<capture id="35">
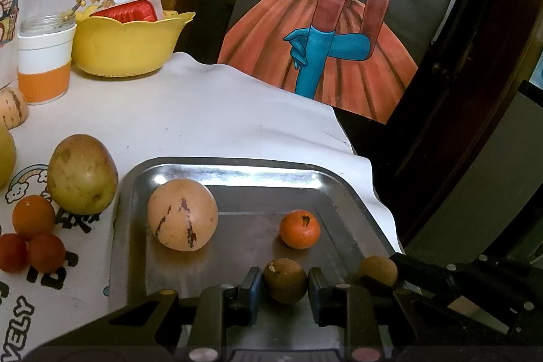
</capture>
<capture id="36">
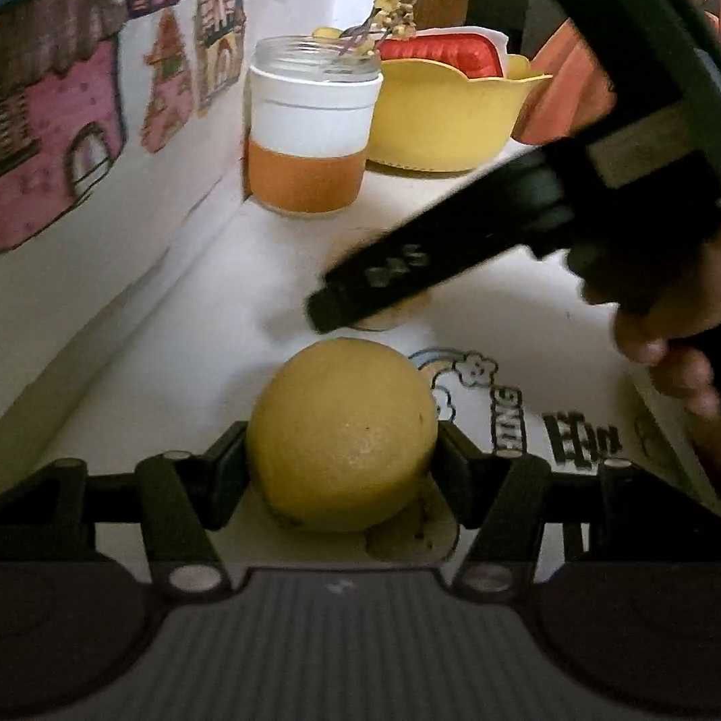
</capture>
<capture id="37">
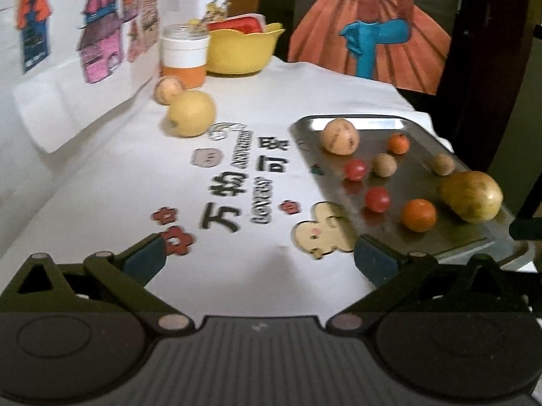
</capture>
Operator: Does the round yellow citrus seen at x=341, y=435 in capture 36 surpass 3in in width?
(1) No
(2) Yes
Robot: (1)
